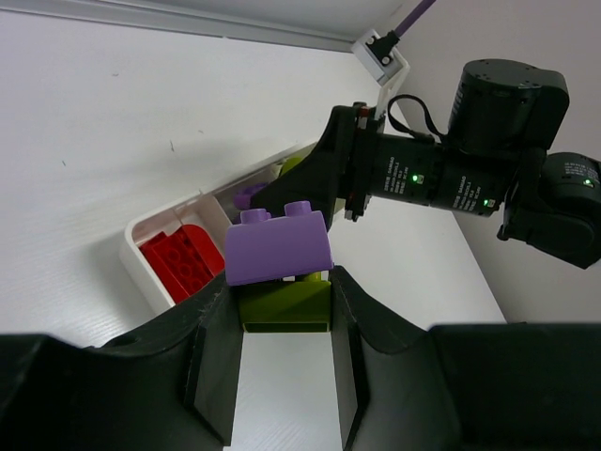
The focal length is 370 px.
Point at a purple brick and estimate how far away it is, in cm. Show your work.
Position in the image: (266, 249)
Edge pixels: (224, 251), (326, 233)
Size in pixels = √((326 - 224)² + (251 - 233)²) = 104 px
True size ≈ 3.2 cm
Distance = focal length × true size / size in pixels = 370 × 3.2 / 104 = 11.4 cm
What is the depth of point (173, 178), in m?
0.381
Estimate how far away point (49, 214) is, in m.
0.297
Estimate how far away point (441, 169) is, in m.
0.281
